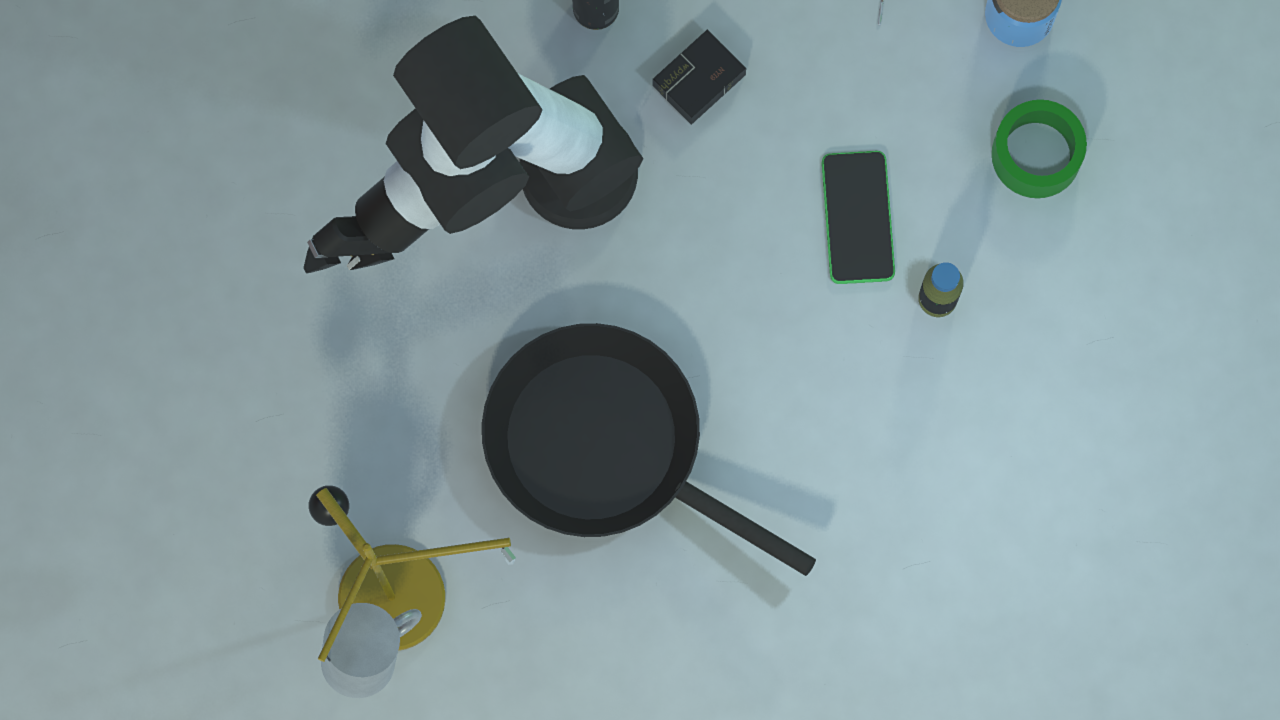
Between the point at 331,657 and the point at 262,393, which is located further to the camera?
the point at 262,393

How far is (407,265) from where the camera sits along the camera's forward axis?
145.29 inches

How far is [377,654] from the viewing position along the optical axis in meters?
3.35

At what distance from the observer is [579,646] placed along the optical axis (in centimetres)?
359.5

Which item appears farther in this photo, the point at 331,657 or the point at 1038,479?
the point at 1038,479

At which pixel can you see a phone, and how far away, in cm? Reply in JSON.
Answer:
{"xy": [858, 217], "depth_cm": 369.3}

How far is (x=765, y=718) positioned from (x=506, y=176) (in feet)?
2.30

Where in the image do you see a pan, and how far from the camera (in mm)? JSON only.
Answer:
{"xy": [602, 437], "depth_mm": 3642}

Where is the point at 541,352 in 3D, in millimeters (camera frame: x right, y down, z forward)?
(-109, -8, 3640)

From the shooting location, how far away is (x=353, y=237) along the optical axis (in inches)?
132.01

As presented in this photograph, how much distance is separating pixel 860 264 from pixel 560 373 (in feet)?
1.18

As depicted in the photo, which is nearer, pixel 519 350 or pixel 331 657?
pixel 331 657

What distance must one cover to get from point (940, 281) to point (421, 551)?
659 mm

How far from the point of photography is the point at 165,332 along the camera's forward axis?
3.67 metres

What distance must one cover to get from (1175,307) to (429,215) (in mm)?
889

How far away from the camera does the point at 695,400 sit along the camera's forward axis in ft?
11.84

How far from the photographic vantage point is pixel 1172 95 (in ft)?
12.25

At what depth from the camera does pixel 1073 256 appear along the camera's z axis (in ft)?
12.11

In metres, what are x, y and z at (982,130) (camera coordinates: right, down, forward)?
(0.388, -0.260, 3.724)
